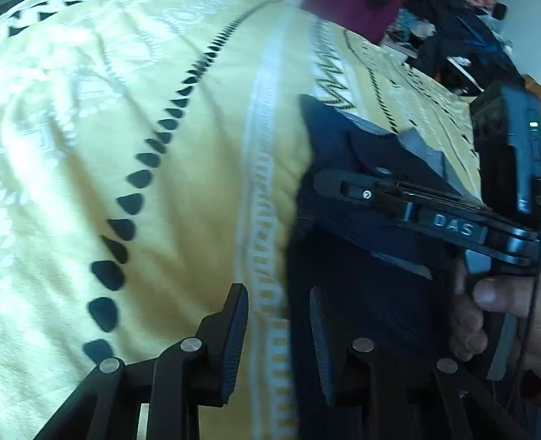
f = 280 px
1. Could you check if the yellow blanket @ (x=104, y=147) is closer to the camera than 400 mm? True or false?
True.
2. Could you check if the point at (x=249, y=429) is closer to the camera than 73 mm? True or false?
False.
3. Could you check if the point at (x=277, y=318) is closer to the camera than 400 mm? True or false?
True.
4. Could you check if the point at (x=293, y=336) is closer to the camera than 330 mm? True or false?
True.
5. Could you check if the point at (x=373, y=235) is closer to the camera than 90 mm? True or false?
False.
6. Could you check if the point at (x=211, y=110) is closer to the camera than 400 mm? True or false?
True.
